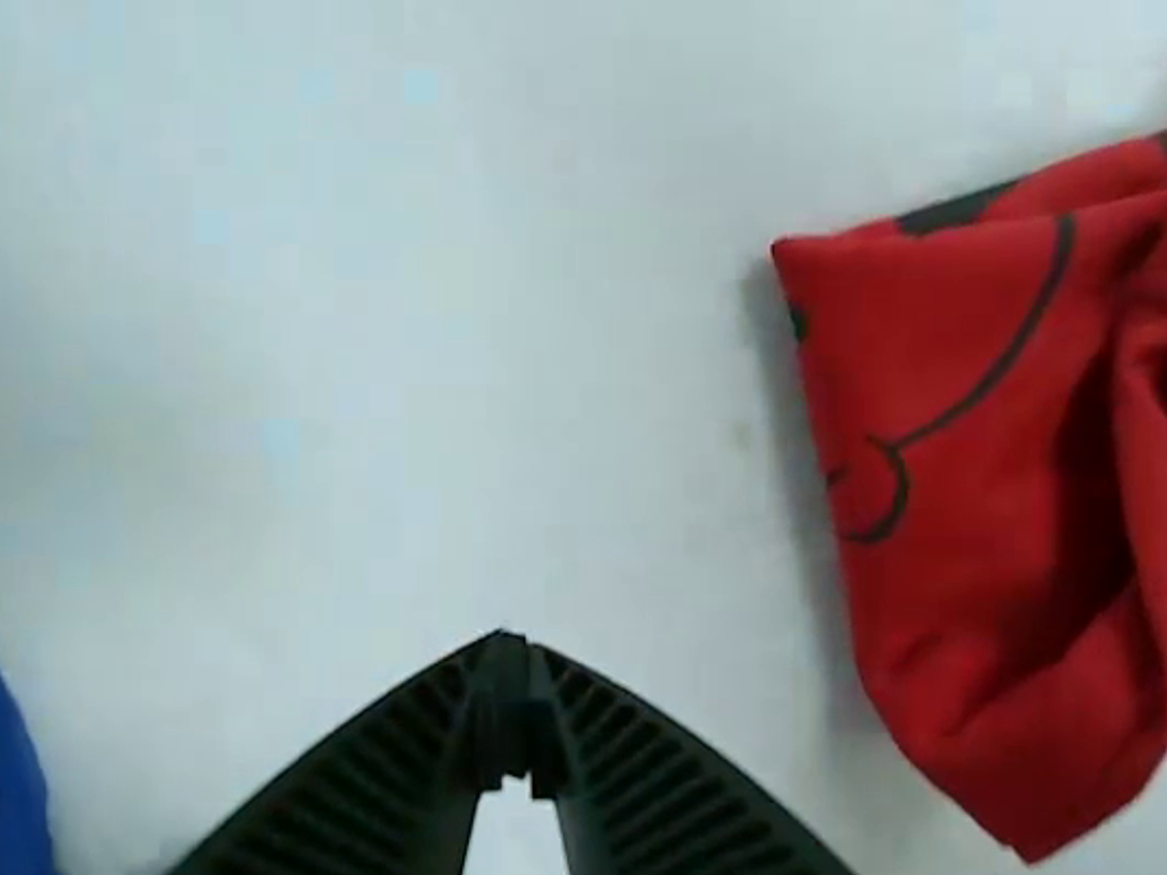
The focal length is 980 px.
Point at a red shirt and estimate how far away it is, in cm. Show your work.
Pixel: (1035, 502)
Edge pixels: (1023, 177), (1148, 780)
Size in pixels = sqrt((1148 - 1023)^2 + (780 - 177)^2) = 616 px
Actual size ≈ 12.1 cm
Distance from the camera = focal length * actual size / size in pixels = 980 * 12.1 / 616 = 19.2 cm
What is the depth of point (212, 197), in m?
0.203
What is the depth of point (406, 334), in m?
0.207
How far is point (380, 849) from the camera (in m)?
0.093
